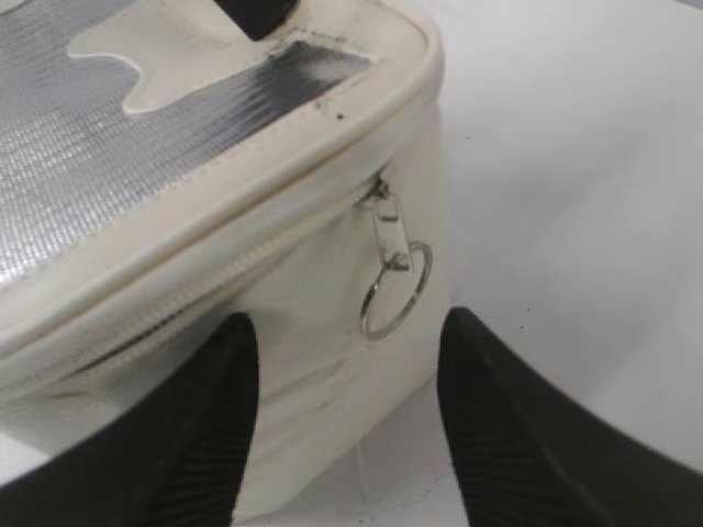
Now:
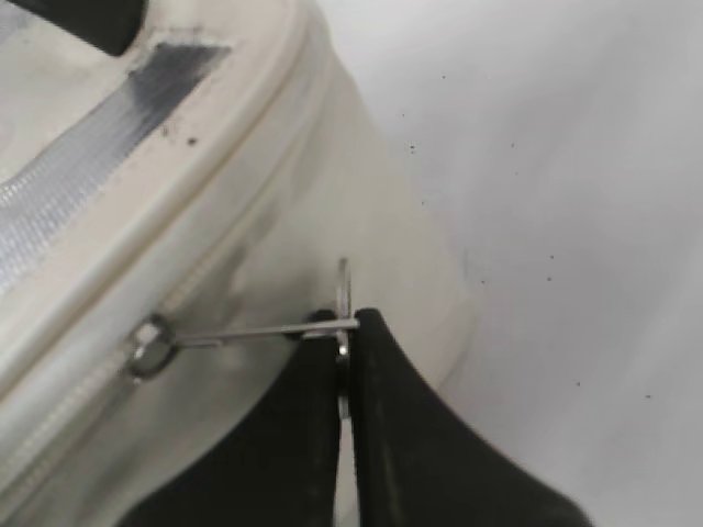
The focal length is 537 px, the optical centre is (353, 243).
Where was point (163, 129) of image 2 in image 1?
[315, 103]
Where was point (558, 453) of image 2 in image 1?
hidden
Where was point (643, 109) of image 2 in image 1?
[634, 214]
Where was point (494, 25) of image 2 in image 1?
[526, 111]
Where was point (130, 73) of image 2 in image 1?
[269, 56]
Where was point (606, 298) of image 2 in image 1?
[571, 359]
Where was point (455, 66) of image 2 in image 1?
[484, 135]
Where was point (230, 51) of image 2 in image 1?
[370, 62]
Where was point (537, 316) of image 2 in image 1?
hidden
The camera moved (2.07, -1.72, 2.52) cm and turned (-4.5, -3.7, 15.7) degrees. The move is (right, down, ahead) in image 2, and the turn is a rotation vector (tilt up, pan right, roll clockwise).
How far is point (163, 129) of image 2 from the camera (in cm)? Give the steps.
Same point in image 1: (315, 103)
Lens distortion: small
With the camera's turn undone = (315, 103) rotated by (4.5, 3.7, -15.7) degrees = (306, 69)
Parallax in x = 306 − 163 = 143 px
Pixels from centre = 306 − 353 = -47 px
Depth = (focal length × move right − pixels from centre × move ahead) / parallax = (537 × 2.07 − (-47) × 2.52) / 143 = (1111.59 − (-118.44)) / 143 = 1230.03 / 143 = 8.6 cm
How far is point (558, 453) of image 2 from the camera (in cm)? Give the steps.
Same point in image 1: hidden, so can't triangulate
Depth ≈ 17.8 cm
